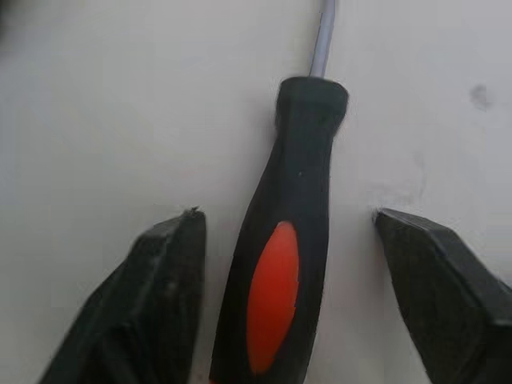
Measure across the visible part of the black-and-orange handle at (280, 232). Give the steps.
Real span ≈ 2.3 cm
Endpoints: (242, 226), (327, 241)
Apparent span = √((327 − 242)² + (241 − 226)²) = 86 px
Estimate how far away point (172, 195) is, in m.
0.105
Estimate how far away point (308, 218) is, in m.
0.082
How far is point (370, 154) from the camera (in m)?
0.108
